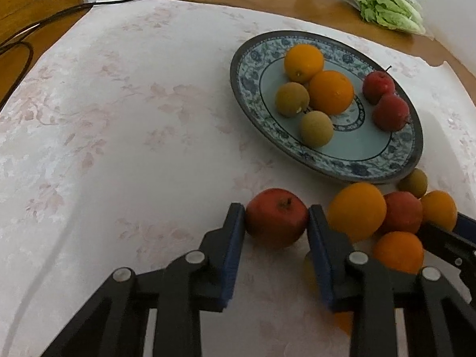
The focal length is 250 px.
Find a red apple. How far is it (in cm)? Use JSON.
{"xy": [275, 214], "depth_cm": 10.6}
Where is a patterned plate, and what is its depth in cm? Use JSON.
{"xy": [360, 153], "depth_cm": 17.6}
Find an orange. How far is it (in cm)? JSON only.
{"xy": [331, 91], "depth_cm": 17.3}
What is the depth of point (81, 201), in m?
0.107
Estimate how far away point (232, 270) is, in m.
0.081
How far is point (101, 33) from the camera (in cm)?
19.6
